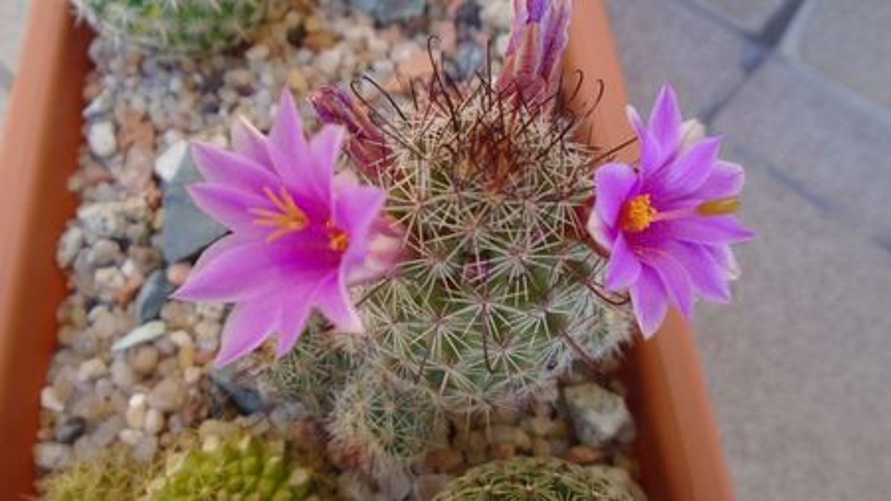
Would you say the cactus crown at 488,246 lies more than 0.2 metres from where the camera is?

yes

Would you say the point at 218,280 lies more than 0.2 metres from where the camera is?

yes

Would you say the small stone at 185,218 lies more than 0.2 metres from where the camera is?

yes

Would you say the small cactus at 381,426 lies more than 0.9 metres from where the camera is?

no

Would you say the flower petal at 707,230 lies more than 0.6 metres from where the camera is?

no

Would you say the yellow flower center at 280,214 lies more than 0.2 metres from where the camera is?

yes

